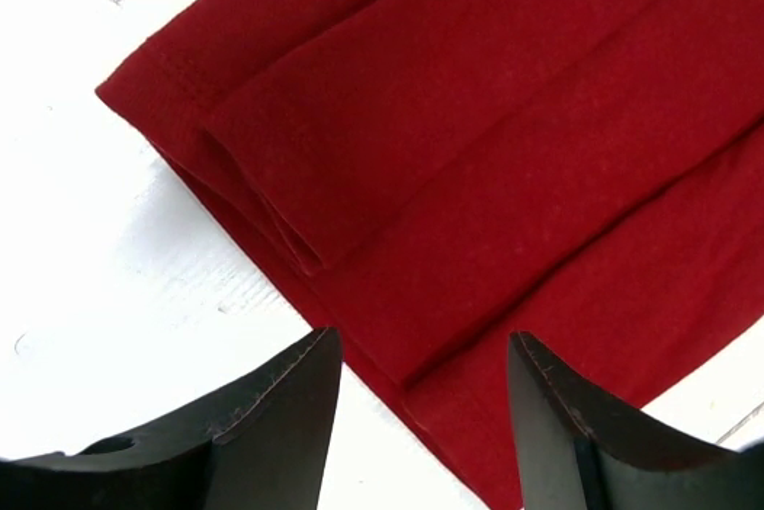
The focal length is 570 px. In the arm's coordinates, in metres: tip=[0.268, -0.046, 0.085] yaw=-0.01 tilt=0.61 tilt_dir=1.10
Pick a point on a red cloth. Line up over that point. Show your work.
Red cloth: pixel (590, 134)
Spot straight below the gripper: (375, 264)
Gap right in the image ≈ 0.083 m
Gap up in the image ≈ 0.046 m
Image right, in the arm's axes = (cos(yaw), sin(yaw)) = (cos(-0.01), sin(-0.01)) = (1.000, -0.010)
Image up, in the arm's axes = (-sin(yaw), cos(yaw)) = (0.010, 1.000)
Move = gap right × image right + gap up × image up = 0.083 × (1.000, -0.010) + 0.046 × (0.010, 1.000) = (0.083, 0.045) m
New position = tip + move = (0.268, -0.046) + (0.083, 0.045) = (0.351, -0.001) m
Distance to move = √(0.083² + 0.045²) = 0.094 m
Lined up before the move (within 0.02 m)? 0.094 ≥ 0.02, so no
